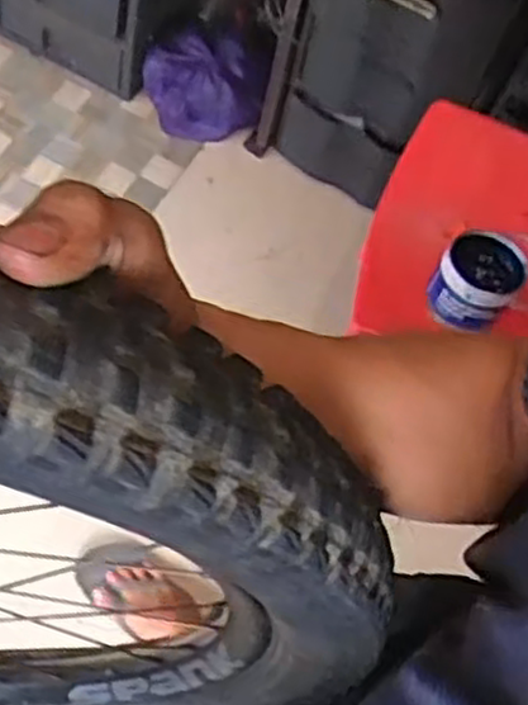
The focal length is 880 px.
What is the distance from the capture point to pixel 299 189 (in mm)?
1745

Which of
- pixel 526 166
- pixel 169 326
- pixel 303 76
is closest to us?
pixel 169 326

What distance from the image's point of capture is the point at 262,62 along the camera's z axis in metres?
1.712

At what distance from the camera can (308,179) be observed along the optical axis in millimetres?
1757

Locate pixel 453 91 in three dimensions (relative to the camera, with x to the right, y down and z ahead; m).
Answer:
(0.304, -0.424, 1.448)

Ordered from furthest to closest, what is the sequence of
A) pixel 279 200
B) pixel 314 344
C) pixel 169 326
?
pixel 279 200 → pixel 314 344 → pixel 169 326

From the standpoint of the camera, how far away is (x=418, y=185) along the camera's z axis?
4.028 ft

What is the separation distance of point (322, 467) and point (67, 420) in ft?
0.369

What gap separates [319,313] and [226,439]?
1434 mm

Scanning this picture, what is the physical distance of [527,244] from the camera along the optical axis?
1.240m

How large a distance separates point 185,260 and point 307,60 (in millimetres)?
415

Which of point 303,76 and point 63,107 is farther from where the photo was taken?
point 63,107

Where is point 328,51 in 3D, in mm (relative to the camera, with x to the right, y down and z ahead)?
(105, -503, 1462)

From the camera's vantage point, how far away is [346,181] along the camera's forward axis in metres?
1.715

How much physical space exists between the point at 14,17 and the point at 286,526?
1.724m

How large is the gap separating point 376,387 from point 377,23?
110.2 cm

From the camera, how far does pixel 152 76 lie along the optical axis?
169.4 centimetres

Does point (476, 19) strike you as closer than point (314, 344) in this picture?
No

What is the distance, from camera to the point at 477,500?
435 millimetres

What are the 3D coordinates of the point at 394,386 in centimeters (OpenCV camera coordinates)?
(5.5, 1.3, 38.6)

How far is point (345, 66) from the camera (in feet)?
4.797

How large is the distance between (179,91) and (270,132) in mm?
196

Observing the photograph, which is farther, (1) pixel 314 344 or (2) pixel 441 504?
(2) pixel 441 504
